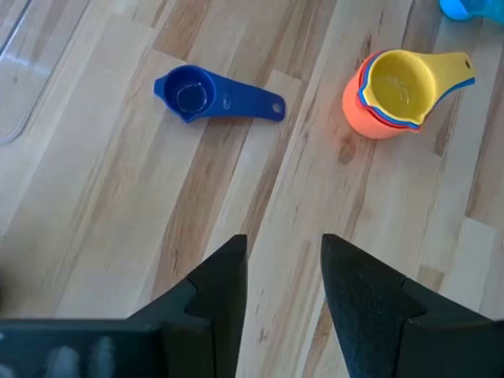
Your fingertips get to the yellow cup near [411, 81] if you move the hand fourteen centimetres to the right, four centimetres up and twenty-six centimetres forward.
